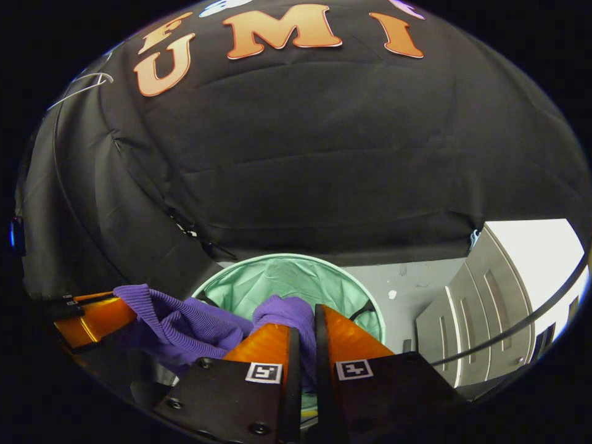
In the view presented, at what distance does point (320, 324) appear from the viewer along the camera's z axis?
0.350 feet

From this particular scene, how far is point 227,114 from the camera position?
1.752 ft

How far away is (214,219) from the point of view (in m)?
0.89

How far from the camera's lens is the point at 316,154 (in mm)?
636

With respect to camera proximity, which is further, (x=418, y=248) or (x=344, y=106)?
(x=418, y=248)

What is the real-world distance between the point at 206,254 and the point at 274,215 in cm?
56.5

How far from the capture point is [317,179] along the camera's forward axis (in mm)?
706

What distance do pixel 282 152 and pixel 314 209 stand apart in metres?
0.30

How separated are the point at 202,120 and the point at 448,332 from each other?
1020mm

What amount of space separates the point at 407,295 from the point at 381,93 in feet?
3.43

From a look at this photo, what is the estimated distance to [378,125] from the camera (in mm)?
541

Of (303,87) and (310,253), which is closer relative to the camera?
(303,87)

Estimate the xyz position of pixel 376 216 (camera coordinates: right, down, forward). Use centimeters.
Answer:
(35.2, -2.8, 81.6)

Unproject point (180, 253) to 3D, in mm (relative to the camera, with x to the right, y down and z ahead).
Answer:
(-616, 184, 916)

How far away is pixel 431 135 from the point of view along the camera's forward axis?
1.730 ft

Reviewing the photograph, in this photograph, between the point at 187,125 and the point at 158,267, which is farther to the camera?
the point at 158,267

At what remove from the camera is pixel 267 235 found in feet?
3.15
